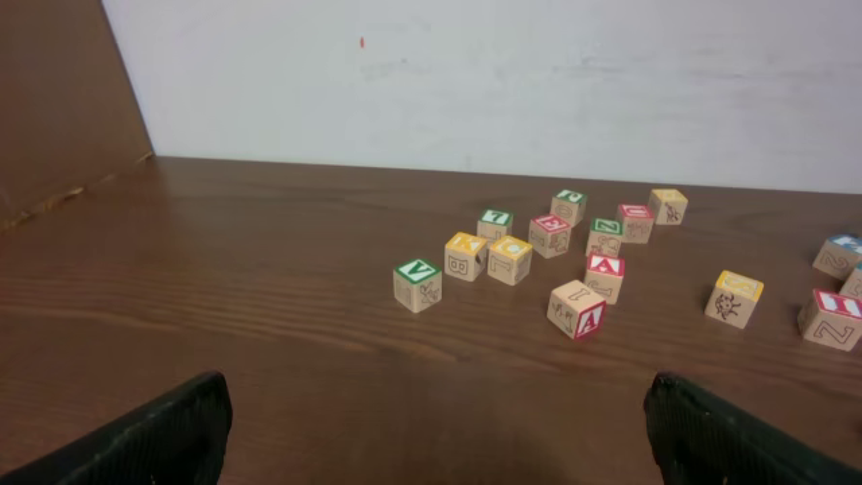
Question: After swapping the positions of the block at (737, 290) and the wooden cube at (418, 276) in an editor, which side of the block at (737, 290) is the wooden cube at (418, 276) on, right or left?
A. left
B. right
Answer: B.

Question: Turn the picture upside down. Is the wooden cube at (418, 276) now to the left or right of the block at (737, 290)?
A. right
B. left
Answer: A.

